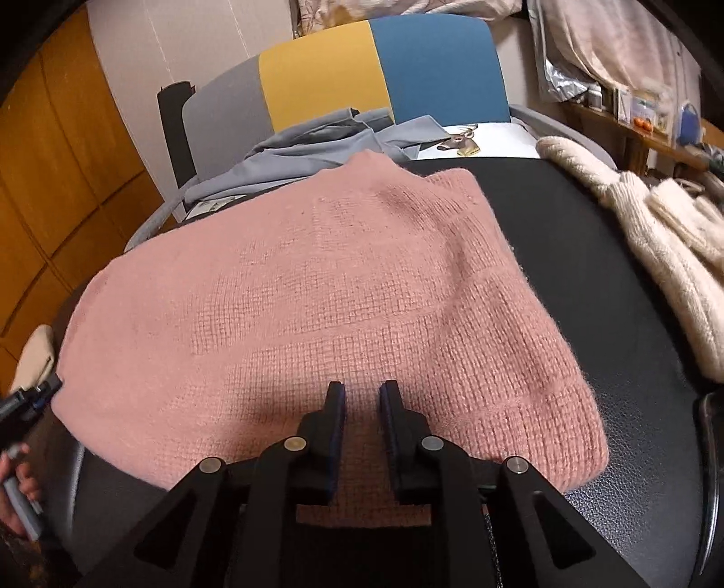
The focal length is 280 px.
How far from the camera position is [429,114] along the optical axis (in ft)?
2.107

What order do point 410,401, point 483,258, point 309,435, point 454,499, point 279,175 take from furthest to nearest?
point 279,175 > point 483,258 > point 410,401 > point 309,435 > point 454,499

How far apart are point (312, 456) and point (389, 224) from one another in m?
0.138

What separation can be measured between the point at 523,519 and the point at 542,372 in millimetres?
66

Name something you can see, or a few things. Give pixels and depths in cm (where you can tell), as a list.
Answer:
- sweater (326, 289): 14.9 cm
- chair (384, 67)

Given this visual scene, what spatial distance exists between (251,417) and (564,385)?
0.463 feet

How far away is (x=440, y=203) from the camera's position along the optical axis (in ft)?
0.521

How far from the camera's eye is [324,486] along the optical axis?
64 mm

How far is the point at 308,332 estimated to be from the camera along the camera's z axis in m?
0.138

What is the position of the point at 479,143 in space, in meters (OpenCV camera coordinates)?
(0.276, -0.406, 0.519)

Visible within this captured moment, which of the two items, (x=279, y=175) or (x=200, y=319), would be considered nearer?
(x=200, y=319)

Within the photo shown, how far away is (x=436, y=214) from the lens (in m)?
0.157

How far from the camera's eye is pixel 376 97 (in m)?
0.626

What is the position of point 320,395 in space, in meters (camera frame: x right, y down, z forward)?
(-0.018, 0.035, 0.121)

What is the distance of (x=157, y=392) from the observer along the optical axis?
13.7cm

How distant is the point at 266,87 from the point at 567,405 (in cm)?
100.6

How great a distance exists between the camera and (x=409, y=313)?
13.2 cm

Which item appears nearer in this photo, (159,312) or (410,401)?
(410,401)
